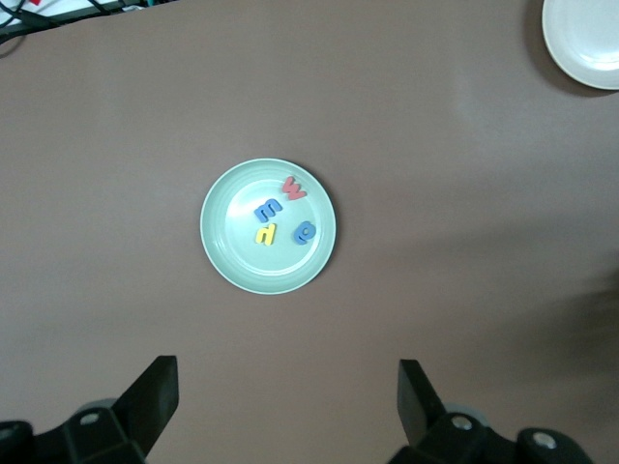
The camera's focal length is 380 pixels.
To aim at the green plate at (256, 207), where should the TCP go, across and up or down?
Left 75 millimeters; up 70 millimeters

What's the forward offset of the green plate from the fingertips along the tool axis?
About 411 millimeters

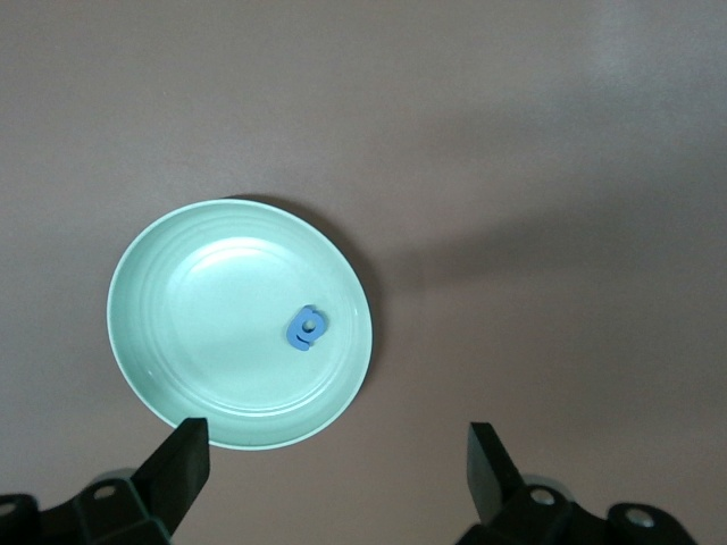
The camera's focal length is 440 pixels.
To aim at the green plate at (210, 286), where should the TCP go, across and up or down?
Left 112 millimeters; up 39 millimeters

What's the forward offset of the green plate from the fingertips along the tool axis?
About 183 millimeters

